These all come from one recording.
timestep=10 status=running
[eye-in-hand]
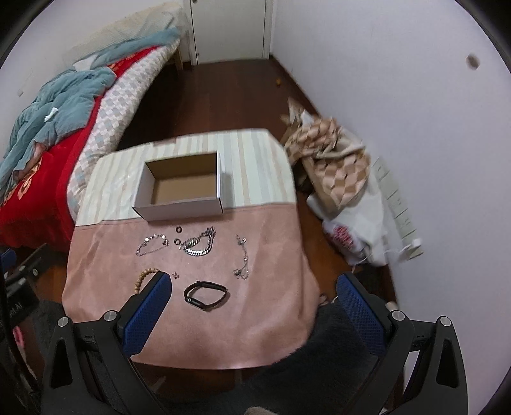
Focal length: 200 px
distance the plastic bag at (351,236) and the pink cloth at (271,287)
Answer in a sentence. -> The distance is about 45.6 cm.
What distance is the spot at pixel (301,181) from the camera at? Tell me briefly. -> About 87.8 cm from the camera.
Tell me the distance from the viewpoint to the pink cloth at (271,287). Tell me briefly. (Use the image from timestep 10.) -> Estimated at 34.4 cm.
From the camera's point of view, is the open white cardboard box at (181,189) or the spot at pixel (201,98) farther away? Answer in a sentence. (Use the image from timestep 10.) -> It's the spot at pixel (201,98).
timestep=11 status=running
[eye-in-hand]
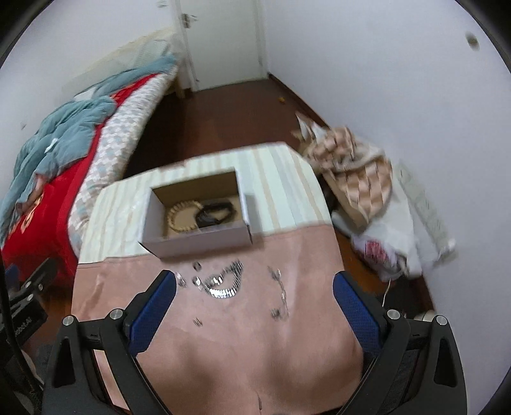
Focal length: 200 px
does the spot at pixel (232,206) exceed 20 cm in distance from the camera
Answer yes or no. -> Yes.
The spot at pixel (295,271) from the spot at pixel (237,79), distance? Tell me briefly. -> 237.1 cm or so.
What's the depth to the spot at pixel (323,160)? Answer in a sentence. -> It's 70.3 cm away.
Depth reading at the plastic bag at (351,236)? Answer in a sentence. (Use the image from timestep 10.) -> The depth is 66.0 cm.
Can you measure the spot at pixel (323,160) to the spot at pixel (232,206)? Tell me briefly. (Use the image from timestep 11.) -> 49.6 cm
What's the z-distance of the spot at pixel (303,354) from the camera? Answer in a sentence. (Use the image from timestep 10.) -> It's about 24.5 cm away.
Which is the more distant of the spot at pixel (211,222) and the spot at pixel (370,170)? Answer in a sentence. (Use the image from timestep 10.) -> The spot at pixel (370,170) lies farther out.
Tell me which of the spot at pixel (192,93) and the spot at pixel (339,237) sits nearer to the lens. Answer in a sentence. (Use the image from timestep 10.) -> It looks like the spot at pixel (339,237) is nearer.
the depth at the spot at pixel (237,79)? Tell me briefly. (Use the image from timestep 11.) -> Looks like 191.8 cm.
